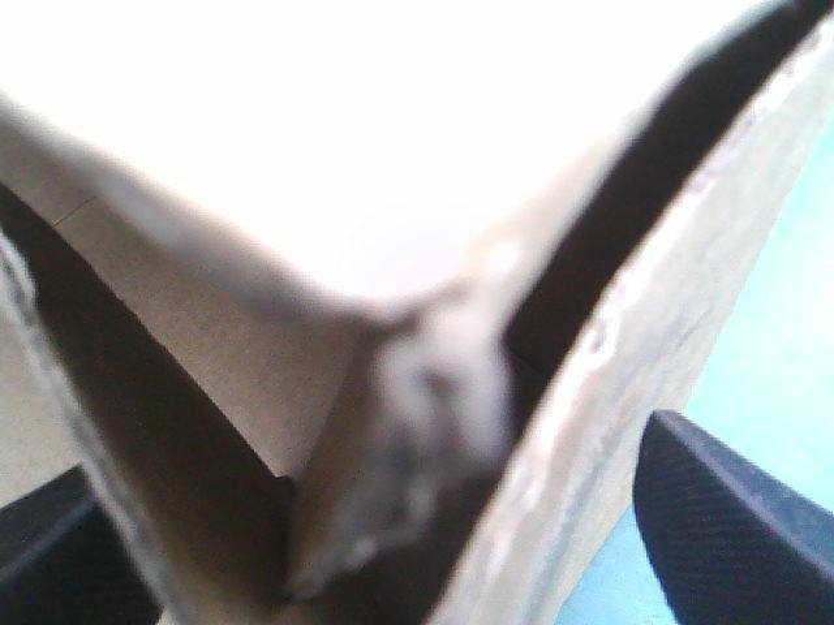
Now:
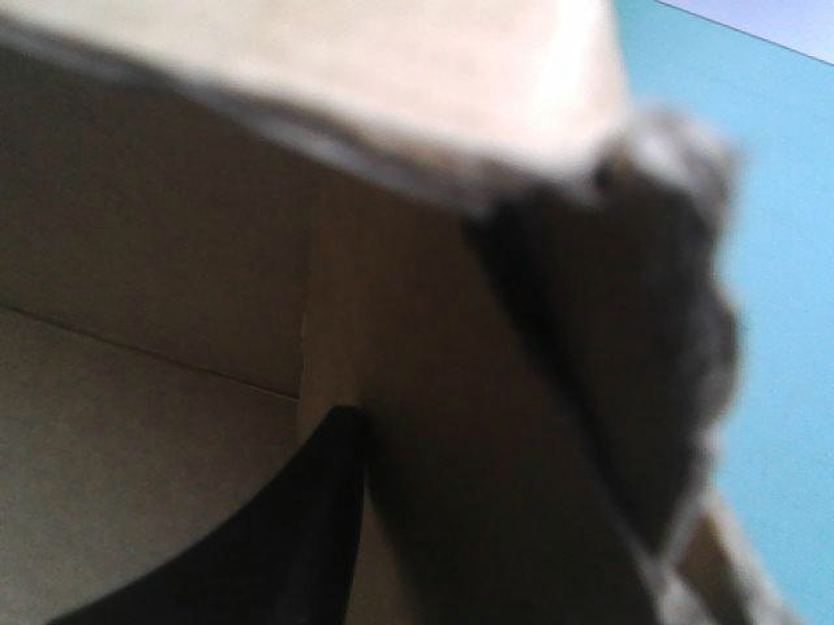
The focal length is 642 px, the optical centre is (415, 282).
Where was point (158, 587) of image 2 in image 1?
on the gripper
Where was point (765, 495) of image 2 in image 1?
out of view
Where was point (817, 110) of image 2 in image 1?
out of view
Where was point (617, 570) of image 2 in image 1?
on the gripper
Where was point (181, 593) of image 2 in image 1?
on the gripper
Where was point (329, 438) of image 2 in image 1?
on the gripper
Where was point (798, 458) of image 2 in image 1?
out of view
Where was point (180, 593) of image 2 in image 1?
on the gripper
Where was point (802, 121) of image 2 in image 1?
out of view
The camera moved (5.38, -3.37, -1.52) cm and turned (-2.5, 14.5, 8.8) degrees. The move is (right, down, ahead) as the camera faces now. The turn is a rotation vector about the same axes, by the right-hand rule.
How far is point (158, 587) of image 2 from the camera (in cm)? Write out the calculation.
Same point in image 1: it moves with the camera, so can't triangulate
Depth by eye ≈ 6.4 cm
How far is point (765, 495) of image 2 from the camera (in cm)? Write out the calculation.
Same point in image 1: out of view, so can't triangulate
Depth by eye ≈ 25.9 cm
